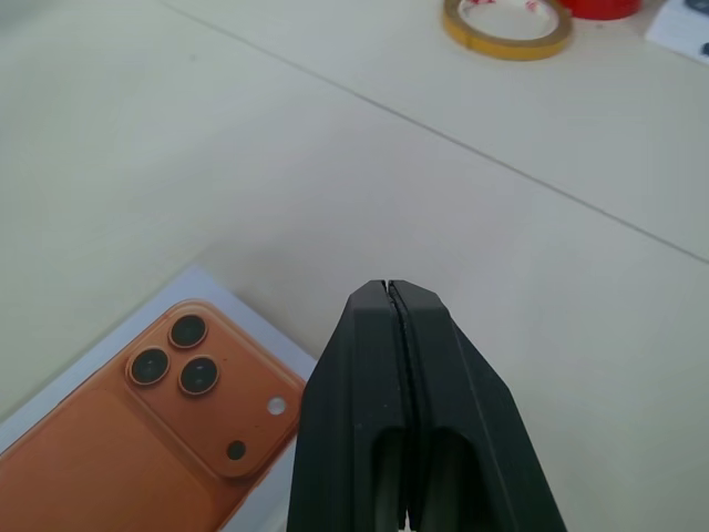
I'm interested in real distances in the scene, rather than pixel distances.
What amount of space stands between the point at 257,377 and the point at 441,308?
0.381 feet

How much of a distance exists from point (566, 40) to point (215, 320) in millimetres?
353

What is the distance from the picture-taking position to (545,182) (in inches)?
10.67

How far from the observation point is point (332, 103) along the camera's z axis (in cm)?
31.2

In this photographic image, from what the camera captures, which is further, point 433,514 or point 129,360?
point 129,360

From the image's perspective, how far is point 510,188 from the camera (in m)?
0.267

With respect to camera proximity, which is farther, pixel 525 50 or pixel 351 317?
pixel 525 50

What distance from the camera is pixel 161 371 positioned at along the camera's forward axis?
0.174 metres

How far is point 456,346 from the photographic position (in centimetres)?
6.9

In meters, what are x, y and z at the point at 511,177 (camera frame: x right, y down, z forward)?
(0.101, -0.055, 0.272)

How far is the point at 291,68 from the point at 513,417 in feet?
1.091

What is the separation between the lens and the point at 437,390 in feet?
0.205

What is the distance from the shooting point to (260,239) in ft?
0.785

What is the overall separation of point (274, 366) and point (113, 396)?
0.063 m

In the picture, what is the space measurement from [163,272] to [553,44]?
337mm

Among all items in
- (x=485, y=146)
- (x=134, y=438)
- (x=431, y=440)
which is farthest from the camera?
(x=485, y=146)

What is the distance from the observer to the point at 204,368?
0.175 m

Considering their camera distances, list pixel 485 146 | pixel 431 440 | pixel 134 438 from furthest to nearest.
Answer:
pixel 485 146 > pixel 134 438 > pixel 431 440

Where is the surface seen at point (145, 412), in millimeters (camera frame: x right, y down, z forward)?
(-78, 57, 167)

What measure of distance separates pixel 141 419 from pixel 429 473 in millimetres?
140

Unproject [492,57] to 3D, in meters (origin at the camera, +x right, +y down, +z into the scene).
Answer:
(0.114, -0.165, 0.343)

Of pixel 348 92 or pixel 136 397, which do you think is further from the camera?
pixel 348 92

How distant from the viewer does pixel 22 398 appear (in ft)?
0.620
